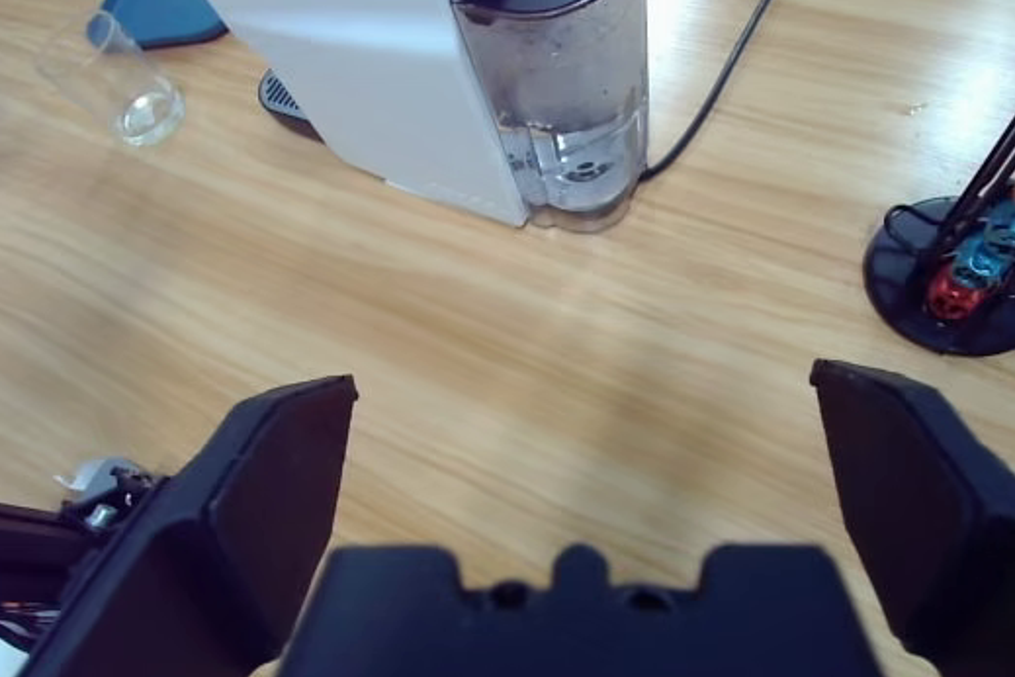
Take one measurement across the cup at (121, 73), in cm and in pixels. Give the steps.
Physical size ~ 6.6 cm
Endpoints: (86, 108), (142, 53)
Size in the image = sqrt((142 - 86)**2 + (108 - 53)**2) = 78 px
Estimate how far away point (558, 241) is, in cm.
41.7
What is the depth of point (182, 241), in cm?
46.7
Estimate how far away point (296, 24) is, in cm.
32.8
